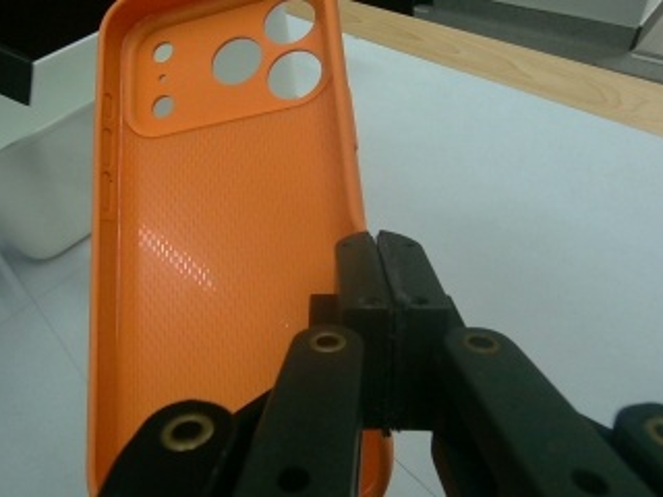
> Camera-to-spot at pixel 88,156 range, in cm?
31.2 cm.
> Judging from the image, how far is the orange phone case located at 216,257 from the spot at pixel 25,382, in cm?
23.9 cm.
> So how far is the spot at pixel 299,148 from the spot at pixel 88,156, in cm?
24.0 cm.
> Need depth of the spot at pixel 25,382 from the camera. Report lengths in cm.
27.9 cm.
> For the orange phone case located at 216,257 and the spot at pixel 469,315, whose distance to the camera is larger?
The spot at pixel 469,315.
